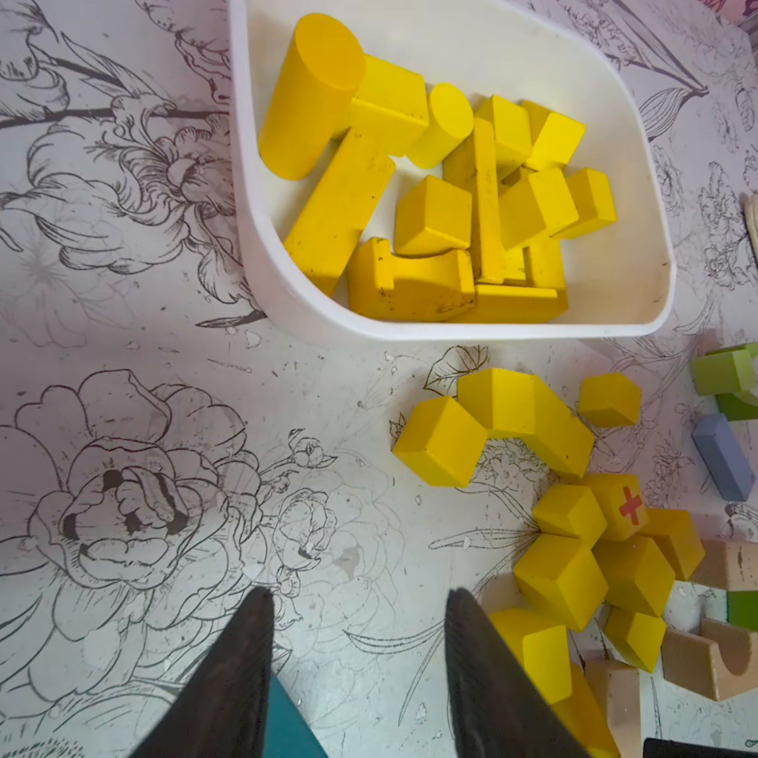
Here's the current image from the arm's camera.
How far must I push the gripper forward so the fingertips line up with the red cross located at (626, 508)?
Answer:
12.2 centimeters
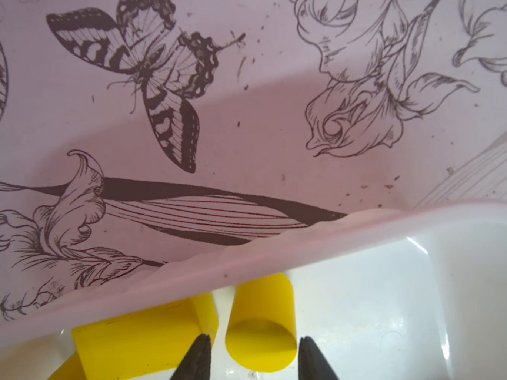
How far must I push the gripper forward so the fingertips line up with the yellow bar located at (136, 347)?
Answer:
1.0 centimeters
